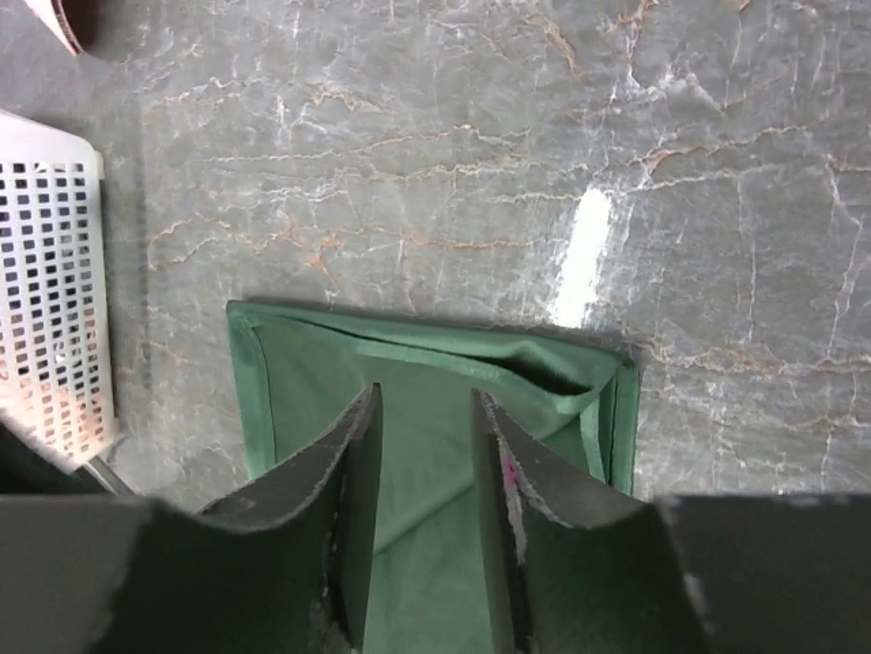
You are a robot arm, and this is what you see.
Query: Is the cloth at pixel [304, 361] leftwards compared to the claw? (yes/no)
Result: yes
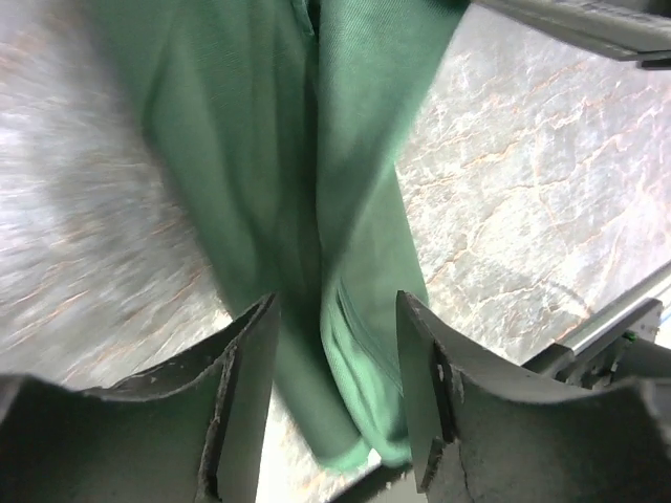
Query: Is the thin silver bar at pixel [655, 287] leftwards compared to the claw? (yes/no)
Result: no
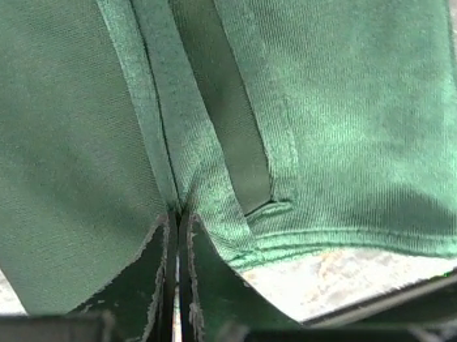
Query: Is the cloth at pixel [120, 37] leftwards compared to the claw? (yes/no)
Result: yes
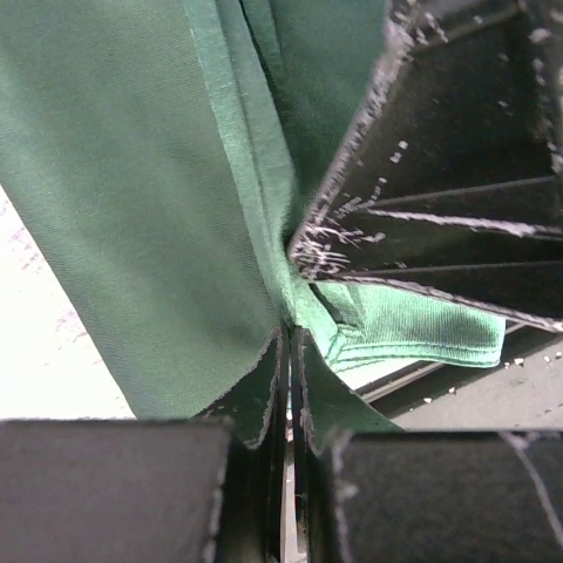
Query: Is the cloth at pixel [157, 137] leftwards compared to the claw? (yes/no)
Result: yes
